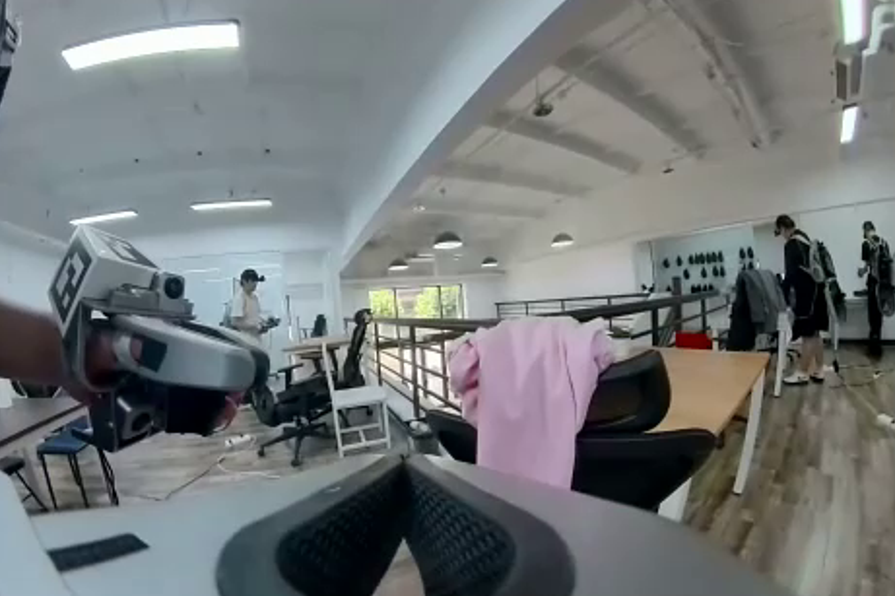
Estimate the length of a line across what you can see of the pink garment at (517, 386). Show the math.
Physical size: about 15.2 cm
Endpoints: (449, 367), (587, 406)
Size in pixels = sqrt((587 - 449)^2 + (406 - 367)^2) = 143 px
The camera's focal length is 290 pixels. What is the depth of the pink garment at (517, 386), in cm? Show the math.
Distance from the camera = focal length * physical size / size in pixels = 290 * 15.2 / 143 = 30.8 cm
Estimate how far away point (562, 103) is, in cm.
337.7
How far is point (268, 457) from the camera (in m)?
2.165
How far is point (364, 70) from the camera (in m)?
2.813
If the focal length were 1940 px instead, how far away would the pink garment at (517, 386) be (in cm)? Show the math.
Distance from the camera = focal length * physical size / size in pixels = 1940 * 15.2 / 143 = 206.2 cm
